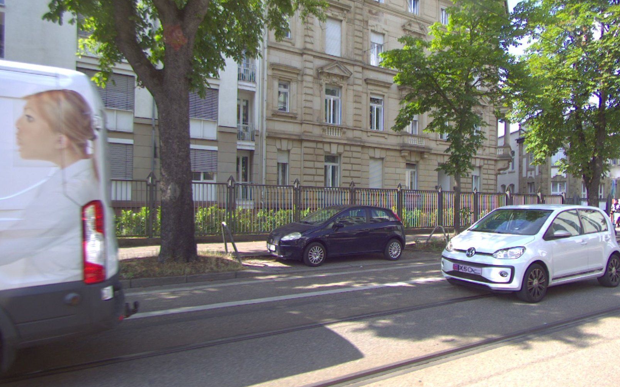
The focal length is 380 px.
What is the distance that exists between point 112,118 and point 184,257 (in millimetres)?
5494

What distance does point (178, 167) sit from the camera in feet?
27.0

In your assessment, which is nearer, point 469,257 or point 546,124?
point 469,257

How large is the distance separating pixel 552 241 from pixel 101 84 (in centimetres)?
652

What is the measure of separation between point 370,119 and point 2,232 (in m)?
22.6

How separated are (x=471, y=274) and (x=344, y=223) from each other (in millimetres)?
4391

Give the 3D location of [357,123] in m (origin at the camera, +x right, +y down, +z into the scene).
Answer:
(2.90, -4.05, 22.89)

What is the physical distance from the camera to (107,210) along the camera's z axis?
316cm

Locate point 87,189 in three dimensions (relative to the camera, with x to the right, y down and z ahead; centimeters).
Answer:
(-172, -3, 301)

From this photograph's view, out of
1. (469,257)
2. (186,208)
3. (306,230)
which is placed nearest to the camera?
(469,257)

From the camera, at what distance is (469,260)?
6112mm

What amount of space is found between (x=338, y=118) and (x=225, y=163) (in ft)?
23.8

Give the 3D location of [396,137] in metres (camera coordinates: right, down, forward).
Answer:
(5.63, -3.45, 24.47)

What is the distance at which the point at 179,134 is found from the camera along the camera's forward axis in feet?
27.3

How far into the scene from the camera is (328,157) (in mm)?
25351

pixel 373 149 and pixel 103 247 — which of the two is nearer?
pixel 103 247

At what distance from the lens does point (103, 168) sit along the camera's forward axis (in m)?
3.09

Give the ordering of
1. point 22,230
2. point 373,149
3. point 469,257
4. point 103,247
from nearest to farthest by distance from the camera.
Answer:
point 22,230
point 103,247
point 469,257
point 373,149

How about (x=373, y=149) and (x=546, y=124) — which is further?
(x=373, y=149)

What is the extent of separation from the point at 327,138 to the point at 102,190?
1905 cm

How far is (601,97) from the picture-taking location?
16.2 m

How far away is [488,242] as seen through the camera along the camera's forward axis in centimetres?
598

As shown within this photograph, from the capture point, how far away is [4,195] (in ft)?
9.15
